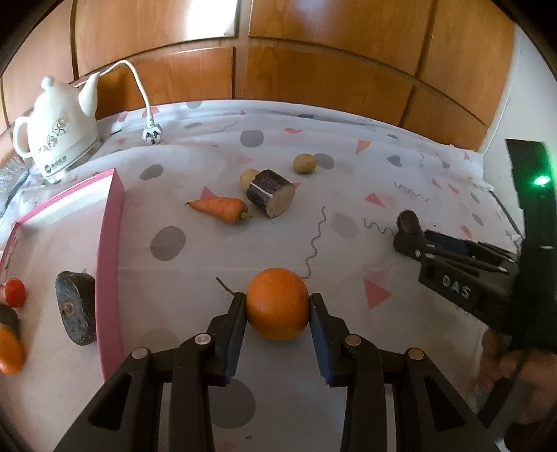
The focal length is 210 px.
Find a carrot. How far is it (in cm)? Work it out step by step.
Location: (222, 208)
Opposite edges: (217, 219), (221, 196)
Size in the image = √((221 - 217)² + (219 - 196)²) = 23 px
True size ≈ 1.9 cm
Distance = focal length · true size / size in the image = 210 · 1.9 / 23 = 17.3 cm
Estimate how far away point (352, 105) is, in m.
0.363
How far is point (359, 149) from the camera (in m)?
0.277
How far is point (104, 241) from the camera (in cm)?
11.3
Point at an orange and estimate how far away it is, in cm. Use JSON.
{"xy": [277, 307], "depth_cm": 10.3}
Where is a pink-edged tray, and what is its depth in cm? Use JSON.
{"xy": [111, 243], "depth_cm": 12.5}
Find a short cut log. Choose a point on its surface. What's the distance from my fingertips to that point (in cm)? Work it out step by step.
Where the fingertips would meet: pixel (276, 297), depth ≈ 13.1 cm
Short cut log: pixel (272, 193), depth ≈ 16.4 cm
Forward = object depth - fingertip depth = 16.4 - 13.1 = 3.3 cm
Right of the fingertips ≈ -0.3 cm
Down from the fingertips ≈ -7.3 cm
Distance = √(forward² + right² + down²) = √(3.3² + (-0.3)² + (-7.3)²) = 8.0 cm
